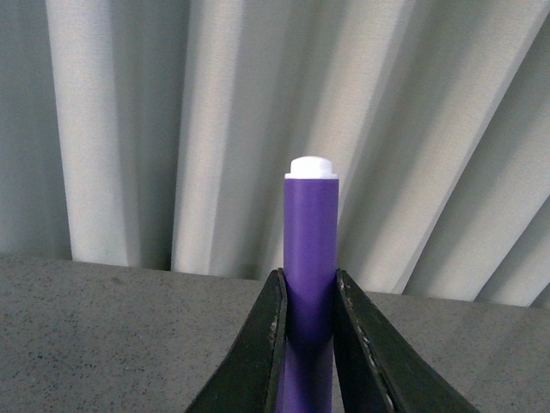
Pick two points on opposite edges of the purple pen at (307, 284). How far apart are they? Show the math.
Physical size ≈ 1.2 cm
Opposite edges: (287, 284), (333, 285)
Size in pixels = √((333 − 287)² + (285 − 284)²) = 46 px
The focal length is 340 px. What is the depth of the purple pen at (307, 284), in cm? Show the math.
Depth = focal length × physical size ÷ size in pixels = 340 × 1.2 ÷ 46 = 8.9 cm
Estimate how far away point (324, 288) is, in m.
0.090
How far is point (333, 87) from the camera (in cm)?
34.7
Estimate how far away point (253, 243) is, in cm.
46.2
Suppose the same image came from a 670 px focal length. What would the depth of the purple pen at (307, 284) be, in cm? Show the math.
Depth = focal length × physical size ÷ size in pixels = 670 × 1.2 ÷ 46 = 17.5 cm
